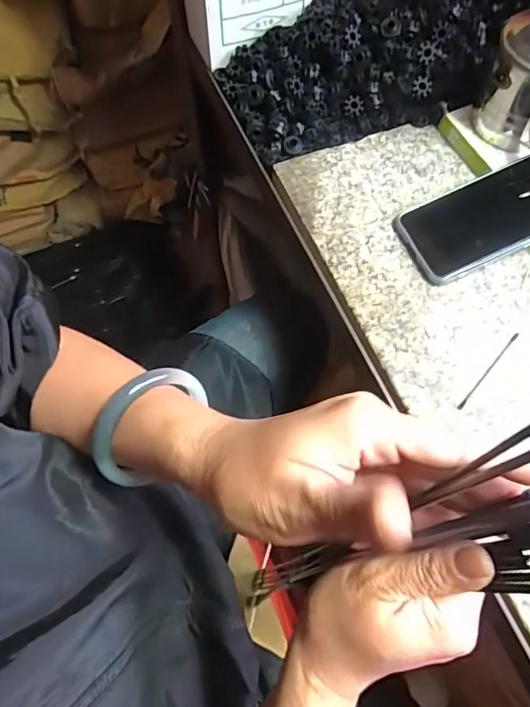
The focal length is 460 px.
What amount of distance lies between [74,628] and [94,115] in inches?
42.11

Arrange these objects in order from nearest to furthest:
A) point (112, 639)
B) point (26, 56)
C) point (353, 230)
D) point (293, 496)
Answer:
point (293, 496)
point (112, 639)
point (353, 230)
point (26, 56)

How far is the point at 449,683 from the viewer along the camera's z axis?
36.97 inches

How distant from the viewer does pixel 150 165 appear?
1212mm

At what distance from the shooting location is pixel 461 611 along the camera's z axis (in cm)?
20.2

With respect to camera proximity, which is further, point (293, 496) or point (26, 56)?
point (26, 56)

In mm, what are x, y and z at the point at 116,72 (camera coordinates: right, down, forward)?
(-296, -567, 933)

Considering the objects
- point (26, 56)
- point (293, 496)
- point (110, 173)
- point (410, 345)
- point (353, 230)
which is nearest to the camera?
point (293, 496)

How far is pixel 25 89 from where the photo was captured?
3.070 feet

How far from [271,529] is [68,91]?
98.0 cm

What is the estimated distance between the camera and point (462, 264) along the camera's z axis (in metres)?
0.368

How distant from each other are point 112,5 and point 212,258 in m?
0.576

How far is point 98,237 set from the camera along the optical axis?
1.294m

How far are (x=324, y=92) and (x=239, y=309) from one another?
25.1 cm

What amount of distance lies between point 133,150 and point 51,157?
0.192 meters

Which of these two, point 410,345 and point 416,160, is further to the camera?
point 416,160

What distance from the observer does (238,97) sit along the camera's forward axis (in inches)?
18.26

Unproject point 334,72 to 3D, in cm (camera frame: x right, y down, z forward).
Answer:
(6.8, -27.4, 43.8)

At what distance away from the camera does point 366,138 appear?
441 mm

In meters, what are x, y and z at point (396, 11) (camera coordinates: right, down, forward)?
(0.126, -0.326, 0.424)

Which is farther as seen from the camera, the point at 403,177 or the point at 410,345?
the point at 403,177

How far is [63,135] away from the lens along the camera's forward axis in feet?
3.631

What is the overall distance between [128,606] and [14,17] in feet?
3.169
